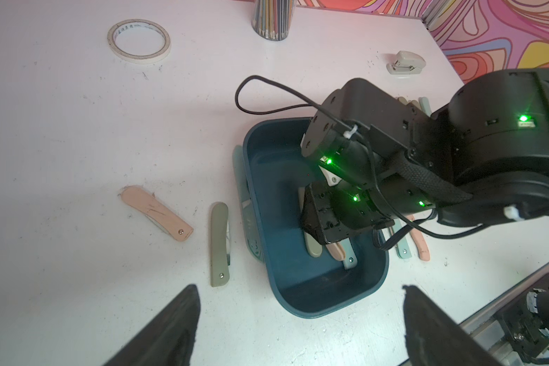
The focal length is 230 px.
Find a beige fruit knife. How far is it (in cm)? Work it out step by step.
Location: (135, 197)
Edge pixels: (125, 188), (189, 235)
Size in the image = √((189 - 125)² + (235 - 188)²) = 79 px
Real size ≈ 10.2 cm
Depth = focal length · real size / size in the image = 230 · 10.2 / 79 = 29.7 cm
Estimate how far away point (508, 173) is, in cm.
13.5
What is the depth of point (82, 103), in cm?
33.5
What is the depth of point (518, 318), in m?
0.38
